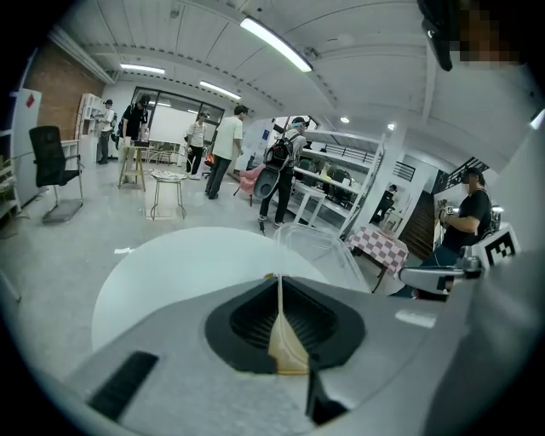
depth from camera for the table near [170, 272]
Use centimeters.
28.4 cm

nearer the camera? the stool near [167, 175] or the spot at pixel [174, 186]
the stool near [167, 175]

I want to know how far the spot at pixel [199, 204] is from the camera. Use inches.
101.3 in

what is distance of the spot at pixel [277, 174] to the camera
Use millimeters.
2331 mm

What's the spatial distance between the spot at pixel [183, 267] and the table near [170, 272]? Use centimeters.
4.1 cm

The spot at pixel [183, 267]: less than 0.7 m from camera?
yep

